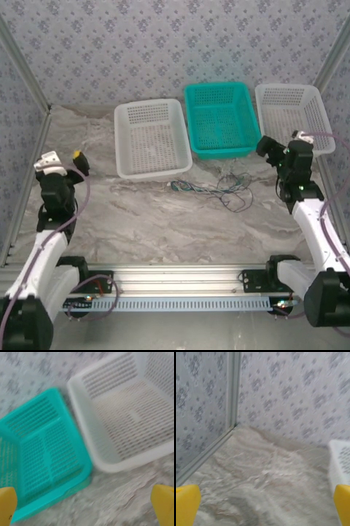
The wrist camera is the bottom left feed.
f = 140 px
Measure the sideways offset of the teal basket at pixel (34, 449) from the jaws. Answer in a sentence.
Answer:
Seen from the wrist camera, the teal basket at pixel (34, 449) is offset from the fingertips by 15.8 centimeters to the left.
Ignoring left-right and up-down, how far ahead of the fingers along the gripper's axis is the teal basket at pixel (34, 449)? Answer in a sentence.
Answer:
Counting only the direction the gripper points, the teal basket at pixel (34, 449) is ahead of the jaw tips by 34.2 centimeters.
